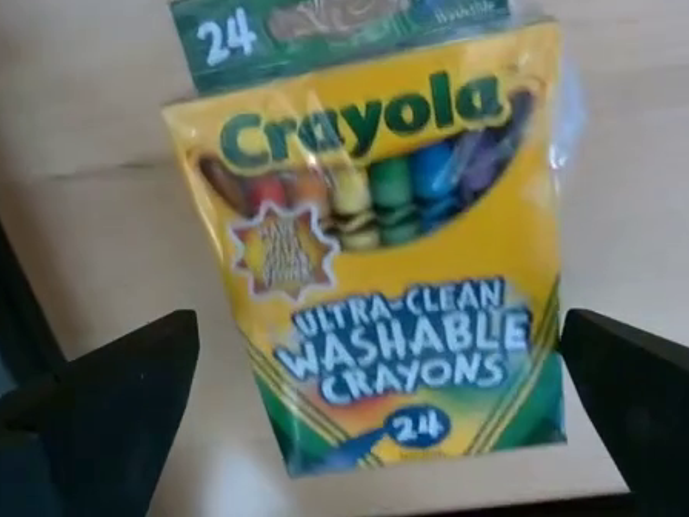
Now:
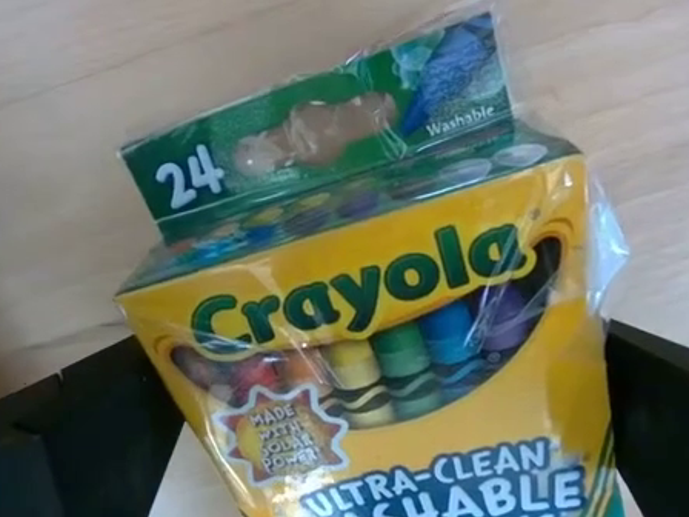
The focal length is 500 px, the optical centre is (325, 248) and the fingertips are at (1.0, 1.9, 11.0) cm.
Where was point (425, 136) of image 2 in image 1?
[433, 22]
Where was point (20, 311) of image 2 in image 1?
[51, 141]
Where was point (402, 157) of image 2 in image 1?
[411, 38]
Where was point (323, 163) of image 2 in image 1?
[343, 37]
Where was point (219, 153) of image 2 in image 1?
[255, 18]
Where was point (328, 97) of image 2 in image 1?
out of view
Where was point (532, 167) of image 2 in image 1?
[518, 29]
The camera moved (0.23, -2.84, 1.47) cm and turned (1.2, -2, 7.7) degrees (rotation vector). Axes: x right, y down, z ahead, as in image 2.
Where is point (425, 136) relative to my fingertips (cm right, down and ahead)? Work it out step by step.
Match in image 1: (433, 22)
Lens distortion: small
With the camera's turn undone = (433, 22) rotated by (-1.2, 2, -7.7) degrees = (420, 19)
Parallax in y = 19 - 136 = -117 px
Pixels from centre = 19 - 248 = -229 px
Depth = (focal length × move down - pixels from centre × move ahead) / parallax = (500 × (-2.84) - (-229) × 1.47) / (-117) = (-1420 - (-336.63)) / (-117) = -1083.37 / (-117) = 9.3 cm
Right of the camera = (x - centre x) × depth / focal length = (425 - 325) × 9.3 / 500 = 1.9 cm
Down from the camera = (y - centre y) × depth / focal length = (136 - 248) × 9.3 / 500 = -2.1 cm
From the fingertips = (right, down, depth) - fingertips = (1.9, -2.1, 9.3) - (1.0, 1.9, 11.0) = (0.9, -4.0, -1.7) cm
If I closed now, would that point be between the fingertips? no
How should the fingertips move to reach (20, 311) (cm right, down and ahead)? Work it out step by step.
Match in image 1: (51, 141)
Lens distortion: small
With the camera's turn undone = (51, 141) rotated by (-1.2, 2, -7.7) degrees = (63, 189)
Parallax in y = 189 - 311 = -122 px
Pixels from centre = 189 - 248 = -59 px
Depth = (focal length × move down - pixels from centre × move ahead) / parallax = (500 × (-2.84) - (-59) × 1.47) / (-122) = (-1420 - (-86.73)) / (-122) = -1333.27 / (-122) = 10.9 cm
Right of the camera = (x - centre x) × depth / focal length = (20 - 325) × 10.9 / 500 = -6.6 cm
Down from the camera = (y - centre y) × depth / focal length = (311 - 248) × 10.9 / 500 = 1.4 cm
From the fingertips = (right, down, depth) - fingertips = (-6.6, 1.4, 10.9) - (1.0, 1.9, 11.0) = (-7.6, -0.5, -0.1) cm
If I closed now, would that point be between the fingertips? no
